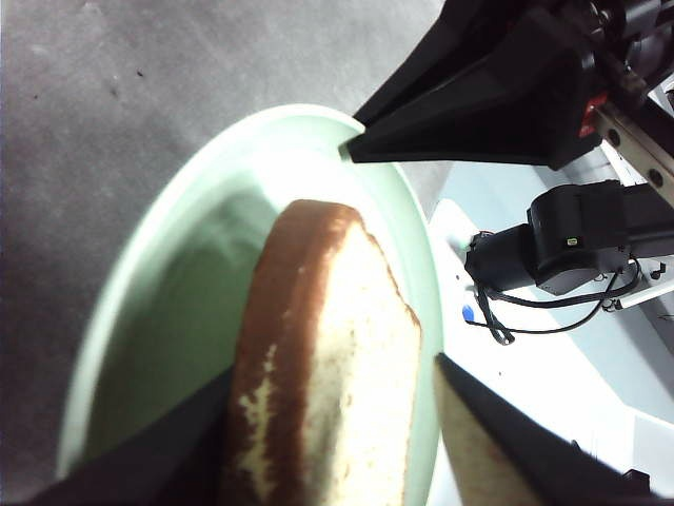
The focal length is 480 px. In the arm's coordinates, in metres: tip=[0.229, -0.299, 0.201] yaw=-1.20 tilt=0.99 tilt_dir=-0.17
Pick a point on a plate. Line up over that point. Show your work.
Plate: pixel (199, 284)
Going straight down, the gripper lands at: (348, 368)
Offset right in the image ≈ -0.032 m
Offset up in the image ≈ 0.024 m
Image right, in the arm's axes = (cos(yaw), sin(yaw)) = (cos(-1.20), sin(-1.20)) = (0.362, -0.932)
Image up, in the arm's axes = (-sin(yaw), cos(yaw)) = (0.932, 0.362)
Move = offset right × image right + offset up × image up = -0.032 × (0.362, -0.932) + 0.024 × (0.932, 0.362) = (0.011, 0.039) m
Target = tip + move = (0.229, -0.299) + (0.011, 0.039) = (0.240, -0.260) m
Length of the move = √(0.011² + 0.039²) = 0.041 m
Lined up to begin with (within 0.02 m)? 0.041 ≥ 0.02, so no
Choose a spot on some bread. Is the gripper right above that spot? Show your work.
Bread: pixel (326, 357)
Going straight down, the gripper lands at: (348, 368)
Offset right in the image ≈ -0.022 m
Offset up in the image ≈ -0.004 m
Image right, in the arm's axes = (cos(yaw), sin(yaw)) = (cos(-1.20), sin(-1.20)) = (0.362, -0.932)
Image up, in the arm's axes = (-sin(yaw), cos(yaw)) = (0.932, 0.362)
Move = offset right × image right + offset up × image up = -0.022 × (0.362, -0.932) + (-0.004) × (0.932, 0.362) = (-0.012, 0.019) m
Target = tip + move = (0.229, -0.299) + (-0.012, 0.019) = (0.217, -0.280) m
Length of the move = √((-0.012)² + 0.019²) = 0.022 m
Lined up (within 0.02 m)? 0.022 ≥ 0.02, so no
